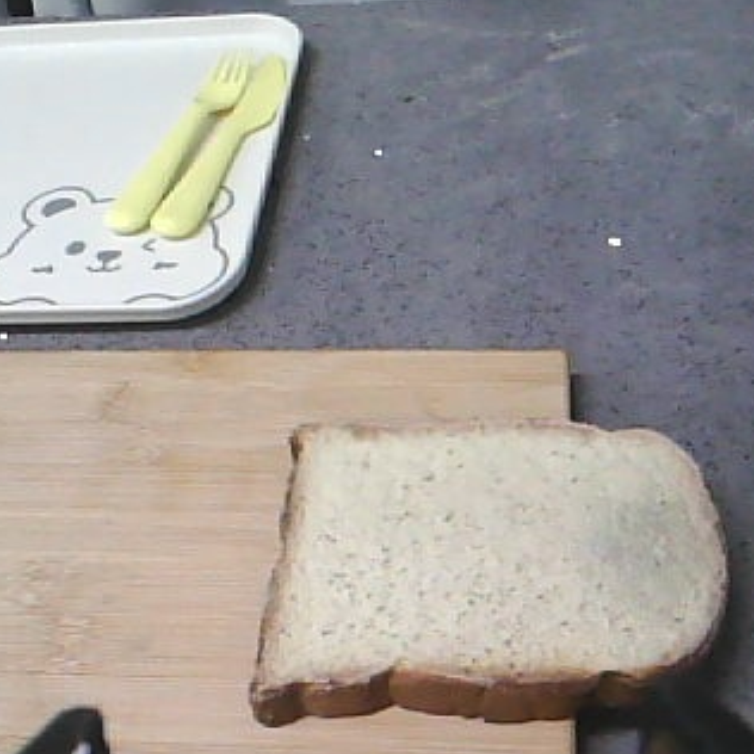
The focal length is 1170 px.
Width of the thick pale bread slice located at [499, 571] greater than 10 cm?
[a] Yes
[b] No
Answer: [a]
